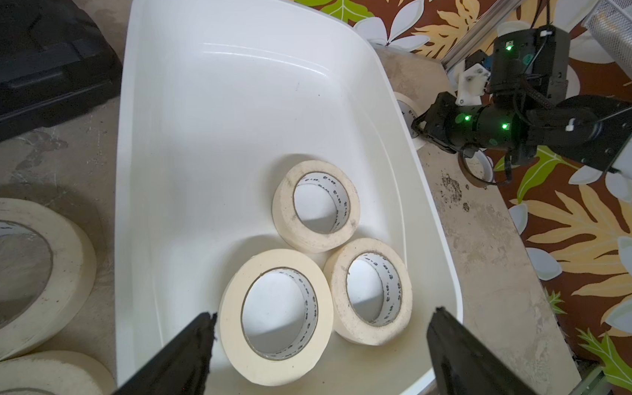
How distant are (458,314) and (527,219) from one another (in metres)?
0.462

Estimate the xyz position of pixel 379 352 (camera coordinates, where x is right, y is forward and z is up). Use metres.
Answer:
(0.074, 0.295, -0.166)

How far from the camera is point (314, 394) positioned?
0.837 ft

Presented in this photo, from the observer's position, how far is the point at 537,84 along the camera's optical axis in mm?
260

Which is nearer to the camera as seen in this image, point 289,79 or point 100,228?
point 100,228

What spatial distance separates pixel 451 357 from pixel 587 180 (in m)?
0.643

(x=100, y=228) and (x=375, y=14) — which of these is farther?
(x=375, y=14)

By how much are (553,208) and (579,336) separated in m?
0.253

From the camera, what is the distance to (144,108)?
0.826ft

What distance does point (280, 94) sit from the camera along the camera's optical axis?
399 mm

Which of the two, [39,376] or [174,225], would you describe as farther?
[174,225]

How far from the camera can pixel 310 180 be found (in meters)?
0.360

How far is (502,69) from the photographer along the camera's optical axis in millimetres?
277

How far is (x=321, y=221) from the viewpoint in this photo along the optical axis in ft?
1.161

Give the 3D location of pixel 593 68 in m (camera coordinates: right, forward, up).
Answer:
(0.541, 0.451, 0.235)

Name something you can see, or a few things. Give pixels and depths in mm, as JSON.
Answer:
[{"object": "box", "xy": [204, 101], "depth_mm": 344}]

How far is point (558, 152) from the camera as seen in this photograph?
24.5 centimetres

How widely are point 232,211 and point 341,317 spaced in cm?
17.2
